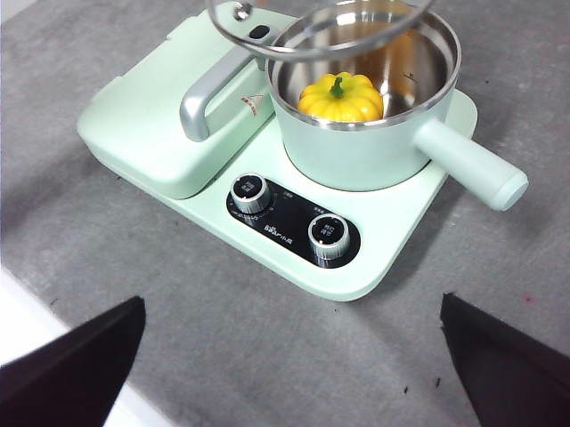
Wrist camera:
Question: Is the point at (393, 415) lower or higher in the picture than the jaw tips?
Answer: In the picture, the point at (393, 415) appears lower than the jaw tips.

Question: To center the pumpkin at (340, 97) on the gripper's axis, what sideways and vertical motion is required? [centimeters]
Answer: To line the gripper up with the pumpkin at (340, 97) in its own frame, it should move 4.2 centimeters to the right and 3.8 centimeters up.

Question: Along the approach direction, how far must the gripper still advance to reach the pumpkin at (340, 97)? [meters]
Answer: About 0.263 meters.

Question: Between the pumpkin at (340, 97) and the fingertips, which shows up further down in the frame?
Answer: In the frame, the fingertips appear further down.

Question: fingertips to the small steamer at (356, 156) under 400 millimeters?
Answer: Yes

